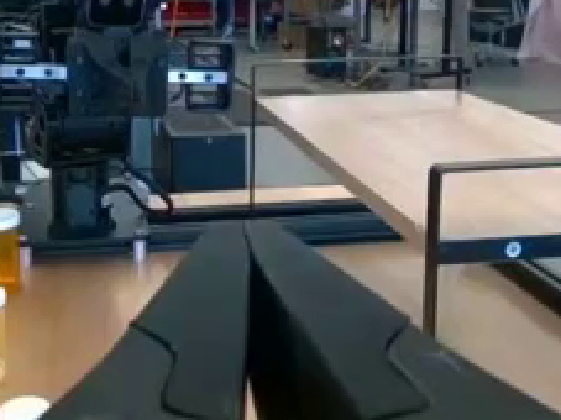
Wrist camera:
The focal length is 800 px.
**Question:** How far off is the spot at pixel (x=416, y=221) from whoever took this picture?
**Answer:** 400 millimeters

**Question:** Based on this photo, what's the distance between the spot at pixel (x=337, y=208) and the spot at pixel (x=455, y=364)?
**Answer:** 781 millimeters

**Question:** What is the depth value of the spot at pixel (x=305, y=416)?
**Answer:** 85 millimeters

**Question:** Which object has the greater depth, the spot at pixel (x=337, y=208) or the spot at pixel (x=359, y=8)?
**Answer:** the spot at pixel (x=359, y=8)

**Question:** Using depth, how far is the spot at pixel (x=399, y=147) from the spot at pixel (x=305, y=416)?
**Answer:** 482 millimeters

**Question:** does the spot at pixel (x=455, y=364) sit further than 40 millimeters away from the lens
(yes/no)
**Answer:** yes

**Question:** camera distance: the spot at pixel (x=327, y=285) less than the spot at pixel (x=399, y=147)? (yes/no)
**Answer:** yes

